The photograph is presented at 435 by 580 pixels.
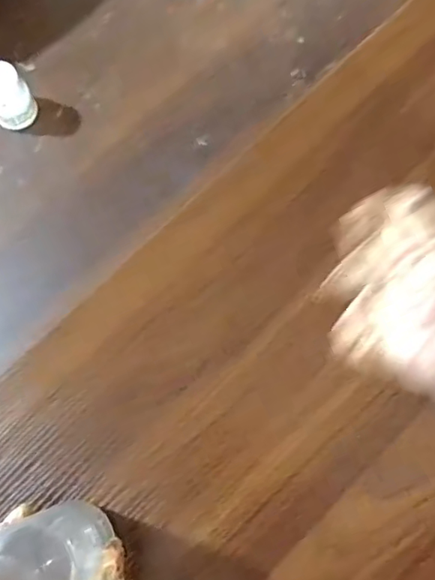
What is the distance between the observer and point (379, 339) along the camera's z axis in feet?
1.41

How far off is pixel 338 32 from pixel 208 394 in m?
0.37

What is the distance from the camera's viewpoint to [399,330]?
42.1cm

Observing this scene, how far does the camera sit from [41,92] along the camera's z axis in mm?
520

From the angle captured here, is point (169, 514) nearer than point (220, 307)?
Yes

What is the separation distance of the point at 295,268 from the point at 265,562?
0.768 feet

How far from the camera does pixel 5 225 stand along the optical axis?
48.5 cm

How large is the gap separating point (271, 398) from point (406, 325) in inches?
4.72

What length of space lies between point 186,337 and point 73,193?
0.563 feet

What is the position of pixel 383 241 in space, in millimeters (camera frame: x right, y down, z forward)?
(137, -38, 455)

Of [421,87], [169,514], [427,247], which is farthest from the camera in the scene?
[421,87]

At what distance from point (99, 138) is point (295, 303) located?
241 mm

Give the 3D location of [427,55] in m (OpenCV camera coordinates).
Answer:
(0.188, -0.209, 0.506)

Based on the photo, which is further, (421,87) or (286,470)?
(421,87)

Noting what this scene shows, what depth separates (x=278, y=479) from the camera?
419 millimetres

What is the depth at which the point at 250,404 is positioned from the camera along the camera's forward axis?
0.44 meters

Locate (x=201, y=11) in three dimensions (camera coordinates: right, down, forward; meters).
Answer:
(-0.017, -0.271, 0.545)

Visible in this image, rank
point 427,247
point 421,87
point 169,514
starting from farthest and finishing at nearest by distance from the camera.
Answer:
1. point 421,87
2. point 427,247
3. point 169,514

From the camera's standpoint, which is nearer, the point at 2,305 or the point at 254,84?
the point at 2,305

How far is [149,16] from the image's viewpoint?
543 mm

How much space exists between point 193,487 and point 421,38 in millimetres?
441

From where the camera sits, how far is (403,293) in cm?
42.5

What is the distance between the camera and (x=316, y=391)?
43.7 centimetres
